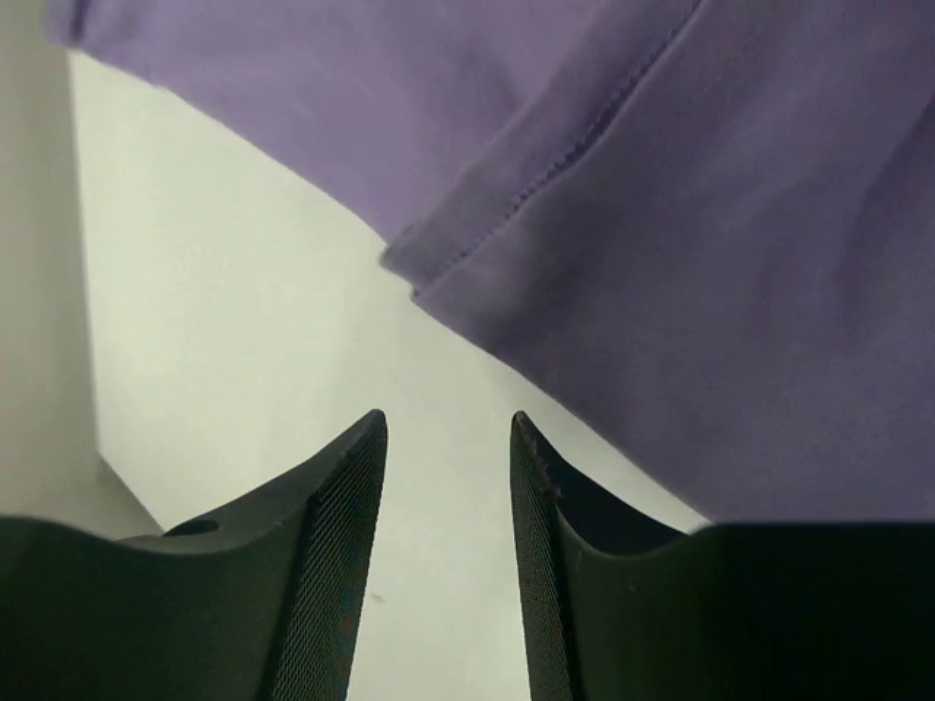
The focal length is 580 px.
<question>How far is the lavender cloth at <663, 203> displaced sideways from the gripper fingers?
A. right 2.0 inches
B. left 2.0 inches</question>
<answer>A</answer>
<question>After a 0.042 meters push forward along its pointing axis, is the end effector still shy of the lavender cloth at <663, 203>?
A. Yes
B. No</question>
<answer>B</answer>
